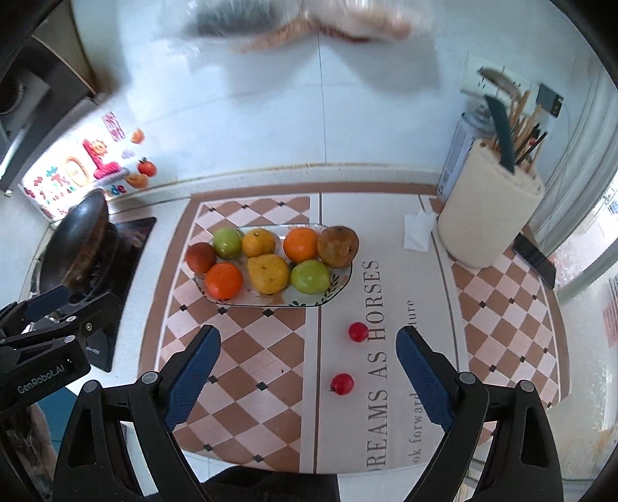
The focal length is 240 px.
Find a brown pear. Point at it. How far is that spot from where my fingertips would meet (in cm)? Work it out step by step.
Where the fingertips would meet: at (309, 328), depth ≈ 12.9 cm
Brown pear: at (339, 246), depth ≈ 34.0 cm
Forward = object depth - fingertip depth = 34.0 - 12.9 = 21.1 cm
Right of the fingertips ≈ 4.4 cm
Down from the fingertips ≈ -6.0 cm
Total distance = √(forward² + right² + down²) = √(21.1² + 4.4² + (-6.0)²) = 22.4 cm
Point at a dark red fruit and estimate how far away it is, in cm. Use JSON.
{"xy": [201, 257], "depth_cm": 36.8}
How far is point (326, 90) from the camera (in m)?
0.344
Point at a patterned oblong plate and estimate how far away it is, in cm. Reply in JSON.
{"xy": [340, 288], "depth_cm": 36.3}
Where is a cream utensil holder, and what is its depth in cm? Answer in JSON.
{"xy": [491, 224], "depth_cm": 29.5}
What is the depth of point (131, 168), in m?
0.464
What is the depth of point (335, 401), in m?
0.302
